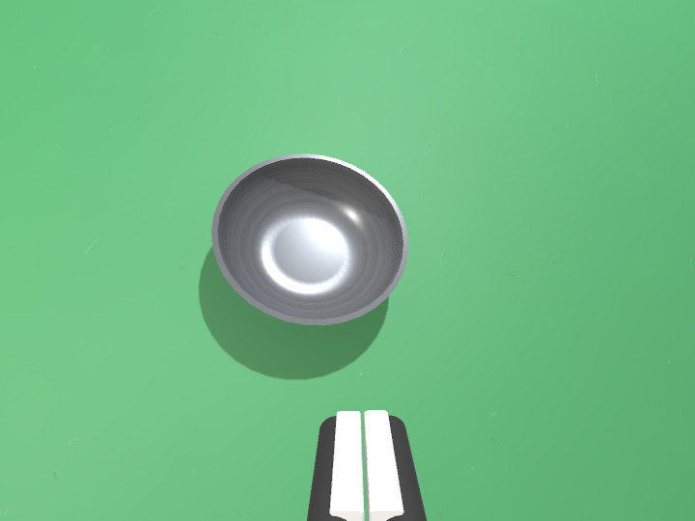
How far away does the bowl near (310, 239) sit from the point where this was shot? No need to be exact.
About 23 cm.
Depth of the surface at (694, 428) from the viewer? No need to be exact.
About 23 cm.
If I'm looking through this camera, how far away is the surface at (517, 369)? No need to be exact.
About 22 cm.
